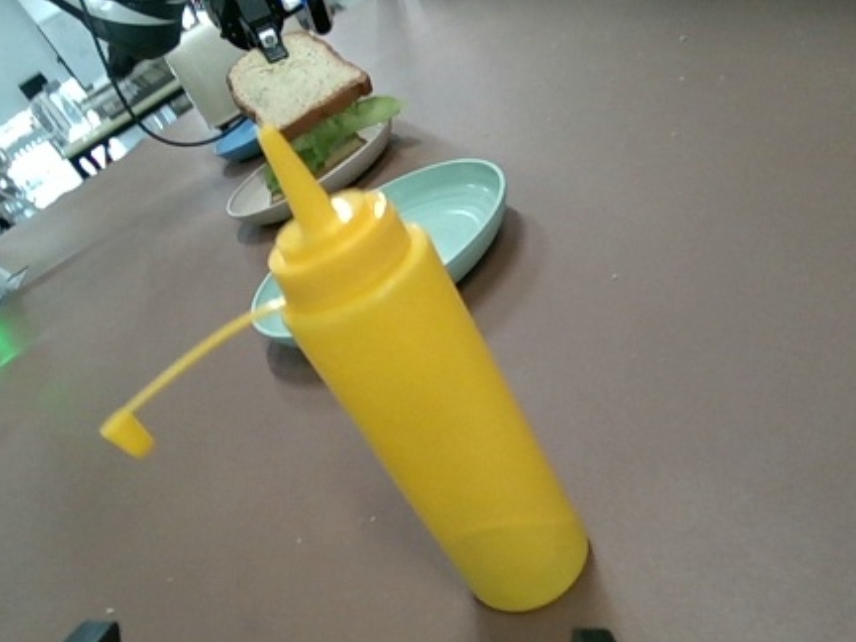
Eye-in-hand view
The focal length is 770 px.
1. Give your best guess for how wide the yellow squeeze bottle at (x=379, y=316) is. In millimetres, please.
45 millimetres
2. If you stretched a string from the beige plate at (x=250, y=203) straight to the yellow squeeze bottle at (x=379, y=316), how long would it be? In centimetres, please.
64.9 centimetres
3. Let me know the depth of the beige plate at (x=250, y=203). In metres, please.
0.808 metres
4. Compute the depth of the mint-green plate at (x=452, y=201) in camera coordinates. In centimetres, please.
55.8 centimetres
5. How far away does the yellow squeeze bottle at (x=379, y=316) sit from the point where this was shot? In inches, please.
7.8 inches
